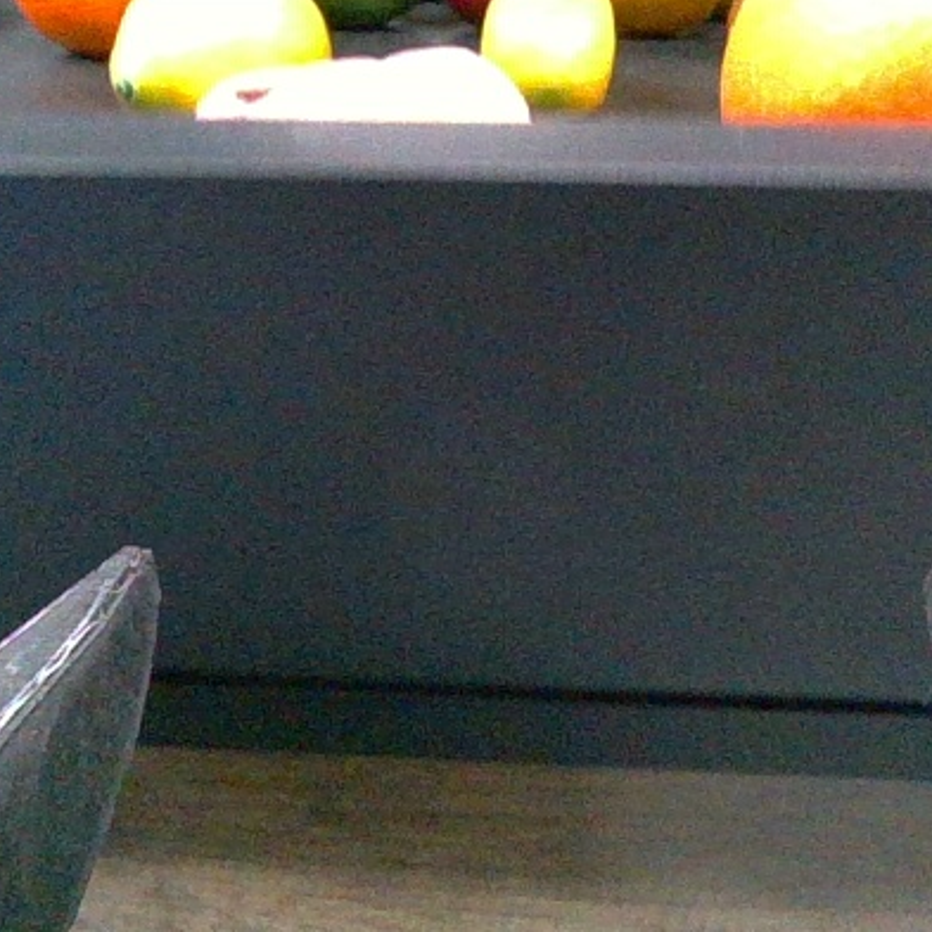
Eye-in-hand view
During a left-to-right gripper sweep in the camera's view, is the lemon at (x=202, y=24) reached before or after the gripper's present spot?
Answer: before
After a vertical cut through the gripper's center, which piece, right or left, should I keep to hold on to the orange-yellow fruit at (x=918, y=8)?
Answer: right
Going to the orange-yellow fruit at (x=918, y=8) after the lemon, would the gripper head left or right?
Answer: right
